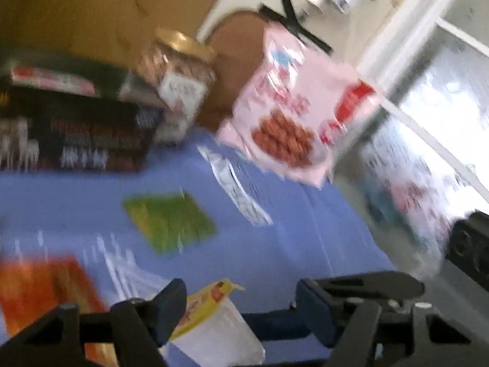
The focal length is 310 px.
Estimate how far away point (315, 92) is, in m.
0.48
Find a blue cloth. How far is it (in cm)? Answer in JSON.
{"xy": [301, 227], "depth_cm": 41.1}
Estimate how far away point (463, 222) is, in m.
0.17
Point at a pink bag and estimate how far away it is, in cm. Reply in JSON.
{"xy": [293, 111], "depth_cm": 48.9}
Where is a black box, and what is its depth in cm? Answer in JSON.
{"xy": [52, 128], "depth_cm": 22.1}
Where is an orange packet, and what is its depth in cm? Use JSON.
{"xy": [44, 294], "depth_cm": 15.4}
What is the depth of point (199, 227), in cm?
30.4
